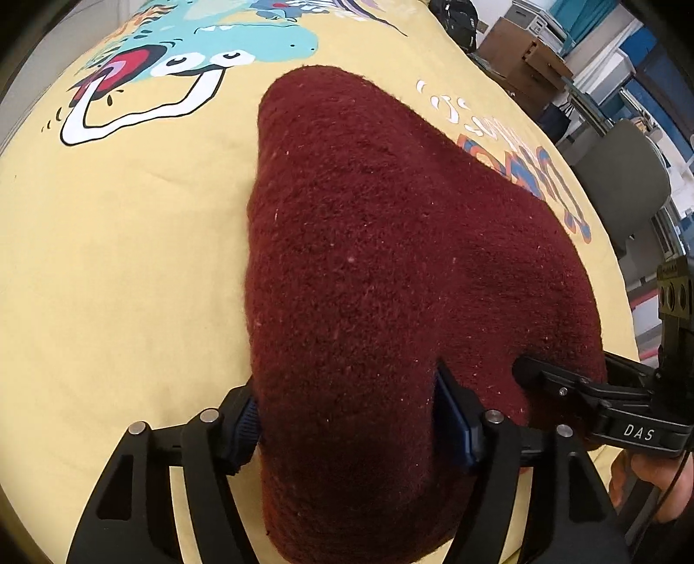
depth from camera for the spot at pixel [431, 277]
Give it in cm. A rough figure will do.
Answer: About 10 centimetres
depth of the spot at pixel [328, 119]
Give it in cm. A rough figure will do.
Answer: About 9 centimetres
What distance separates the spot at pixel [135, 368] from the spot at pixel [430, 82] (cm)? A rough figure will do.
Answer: About 55 centimetres
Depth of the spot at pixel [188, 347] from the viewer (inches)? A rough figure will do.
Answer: About 5 inches
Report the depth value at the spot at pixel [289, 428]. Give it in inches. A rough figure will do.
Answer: About 3 inches
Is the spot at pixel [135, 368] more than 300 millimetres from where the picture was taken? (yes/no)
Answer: No
